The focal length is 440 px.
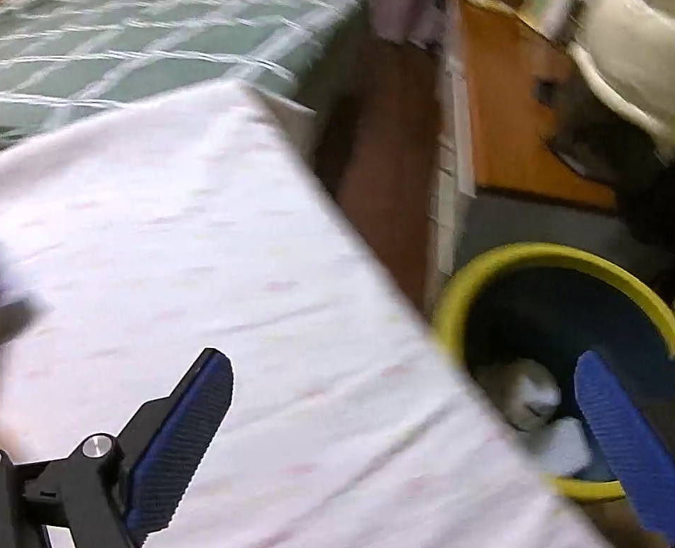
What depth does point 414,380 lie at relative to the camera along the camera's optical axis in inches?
9.34

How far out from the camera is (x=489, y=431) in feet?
0.71

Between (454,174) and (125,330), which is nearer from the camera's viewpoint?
(125,330)

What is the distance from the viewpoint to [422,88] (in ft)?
7.42

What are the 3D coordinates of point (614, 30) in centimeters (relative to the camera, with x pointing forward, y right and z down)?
(33.6, 28.4, -25.3)

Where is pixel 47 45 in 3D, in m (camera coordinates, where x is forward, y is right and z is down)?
(1.164, -1.096, -0.777)

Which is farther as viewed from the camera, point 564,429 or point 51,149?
point 564,429

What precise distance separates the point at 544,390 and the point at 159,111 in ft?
1.60

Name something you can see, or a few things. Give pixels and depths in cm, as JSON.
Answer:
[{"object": "white-sheeted table", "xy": [233, 266], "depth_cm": 28.7}]

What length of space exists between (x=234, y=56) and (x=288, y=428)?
0.99m

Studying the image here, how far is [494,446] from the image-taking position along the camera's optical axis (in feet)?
0.69

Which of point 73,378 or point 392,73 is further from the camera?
point 392,73

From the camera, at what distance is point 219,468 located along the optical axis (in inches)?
7.85

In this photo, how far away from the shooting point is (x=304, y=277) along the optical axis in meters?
0.28

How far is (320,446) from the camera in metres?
0.21

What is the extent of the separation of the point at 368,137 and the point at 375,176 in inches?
11.77

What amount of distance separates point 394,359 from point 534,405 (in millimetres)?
255

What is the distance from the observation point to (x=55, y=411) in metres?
0.21
